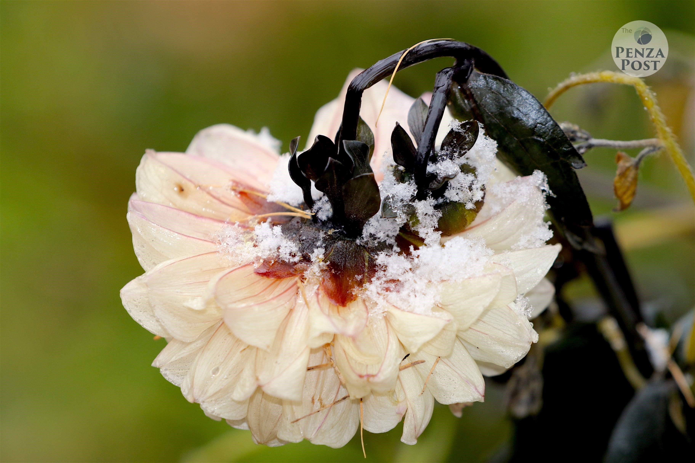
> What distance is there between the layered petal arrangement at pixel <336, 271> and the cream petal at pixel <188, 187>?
Approximately 47 millimetres
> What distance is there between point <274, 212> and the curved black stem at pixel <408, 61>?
Approximately 48 millimetres
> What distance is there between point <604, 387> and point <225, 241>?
Approximately 148 millimetres
